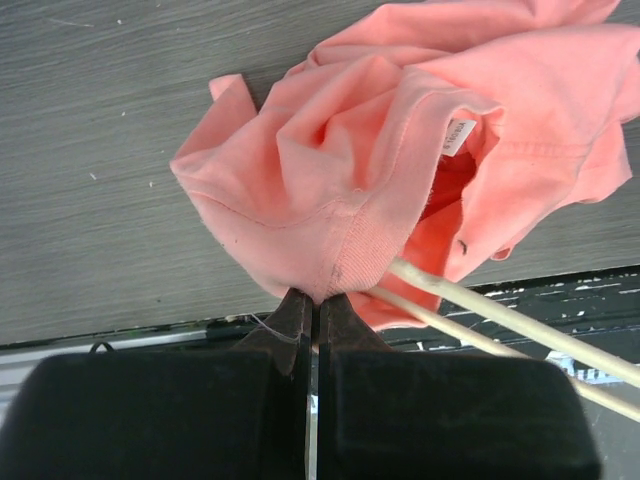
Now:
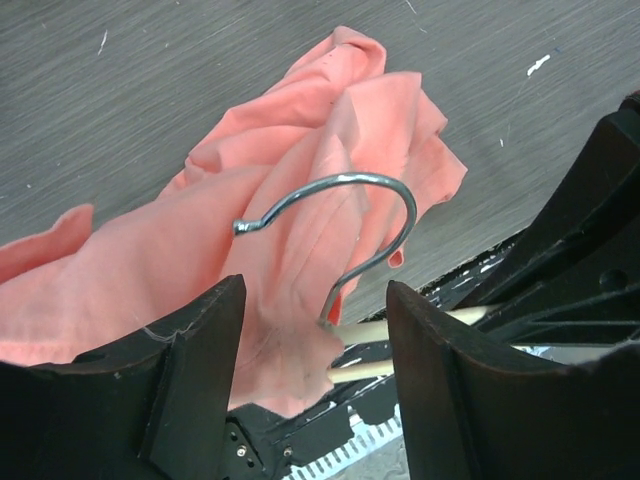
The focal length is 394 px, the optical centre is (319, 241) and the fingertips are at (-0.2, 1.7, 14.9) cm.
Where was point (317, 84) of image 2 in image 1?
[515, 13]
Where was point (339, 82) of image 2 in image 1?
[545, 19]
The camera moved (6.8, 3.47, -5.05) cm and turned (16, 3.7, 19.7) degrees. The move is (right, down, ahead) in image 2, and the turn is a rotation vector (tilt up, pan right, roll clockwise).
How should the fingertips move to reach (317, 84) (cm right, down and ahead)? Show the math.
Match in image 1: (515, 13)
Lens distortion: small
Corrected for the turn = (515, 13) rotated by (-16, -3.7, -19.7) degrees = (405, 105)
Parallax in x = 405 − 317 = 88 px
Pixels from centre = 405 − 319 = 86 px
Depth = (focal length × move right − pixels from centre × move ahead) / parallax = (394 × 6.8 − 86 × (-5.05)) / 88 = (2679.2 − (-434.3)) / 88 = 3113.5 / 88 = 35.4 cm
Right of the camera = (x − centre x) × depth / focal length = (317 − 319) × 35.4 / 394 = -0.2 cm
Down from the camera = (y − centre y) × depth / focal length = (84 − 241) × 35.4 / 394 = -14.1 cm
From the fingertips = (right, down, depth) − fingertips = (-0.2, -14.1, 35.4) − (-0.2, 1.7, 14.9) = (0.0, -15.8, 20.5) cm
Between the fingers? no
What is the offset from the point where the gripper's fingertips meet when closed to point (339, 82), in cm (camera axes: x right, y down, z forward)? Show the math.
Match in image 1: (545, 19)
Lens distortion: small
Corrected for the turn = (545, 19) rotated by (-16, -3.7, -19.7) degrees = (431, 101)
Parallax in x = 431 − 339 = 92 px
Pixels from centre = 431 − 319 = 112 px
Depth = (focal length × move right − pixels from centre × move ahead) / parallax = (394 × 6.8 − 112 × (-5.05)) / 92 = (2679.2 − (-565.6)) / 92 = 3244.8 / 92 = 35.3 cm
Right of the camera ≈ 1.8 cm
Down from the camera ≈ -14.4 cm
From the fingertips = (right, down, depth) − fingertips = (1.8, -14.4, 35.3) − (-0.2, 1.7, 14.9) = (2.0, -16.1, 20.4) cm
Between the fingers? no
